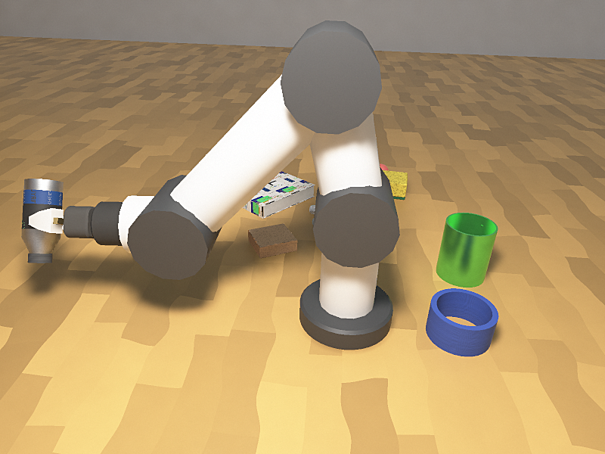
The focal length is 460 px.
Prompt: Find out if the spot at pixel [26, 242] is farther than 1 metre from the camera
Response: no

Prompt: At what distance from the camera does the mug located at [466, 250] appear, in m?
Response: 0.738 metres

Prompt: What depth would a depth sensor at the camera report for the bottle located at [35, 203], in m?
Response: 0.623 metres

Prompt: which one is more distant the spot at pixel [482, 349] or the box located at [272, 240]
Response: the box located at [272, 240]

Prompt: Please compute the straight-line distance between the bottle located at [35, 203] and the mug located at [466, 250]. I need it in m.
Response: 0.643 metres

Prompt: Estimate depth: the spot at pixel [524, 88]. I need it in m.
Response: 2.185 metres

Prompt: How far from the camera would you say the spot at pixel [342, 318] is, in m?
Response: 0.641 metres

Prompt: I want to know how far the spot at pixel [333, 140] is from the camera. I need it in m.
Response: 0.518 metres

